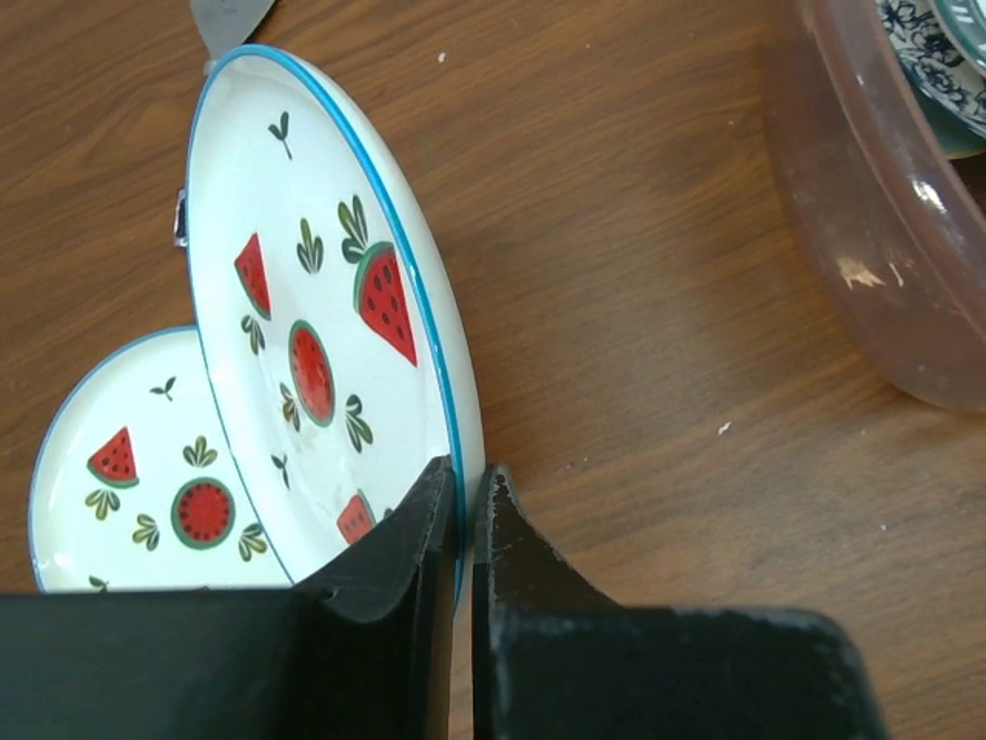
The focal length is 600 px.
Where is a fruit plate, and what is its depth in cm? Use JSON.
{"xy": [336, 355], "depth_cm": 20.4}
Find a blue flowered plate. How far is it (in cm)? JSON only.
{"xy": [932, 62], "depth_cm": 26.1}
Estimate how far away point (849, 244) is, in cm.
30.5
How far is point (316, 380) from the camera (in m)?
0.218
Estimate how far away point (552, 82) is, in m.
0.349
